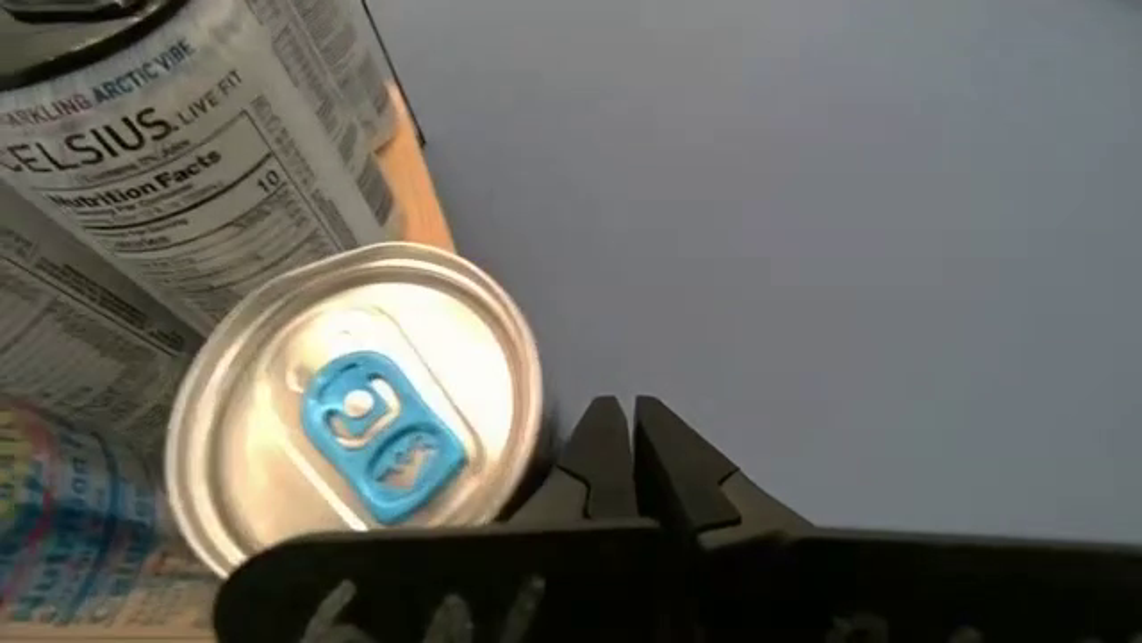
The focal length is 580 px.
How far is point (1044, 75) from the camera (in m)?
0.295
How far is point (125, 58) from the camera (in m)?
0.089
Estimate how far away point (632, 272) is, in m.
0.276
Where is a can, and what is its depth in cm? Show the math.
Pixel: (354, 418)
Opposite edges: (169, 435), (538, 361)
Size in the image = sqrt((538 - 169)^2 + (435 - 361)^2) = 376 px
Actual size ≈ 6.4 cm
Depth = focal length * actual size / size in the image = 580 * 6.4 / 376 = 9.9 cm
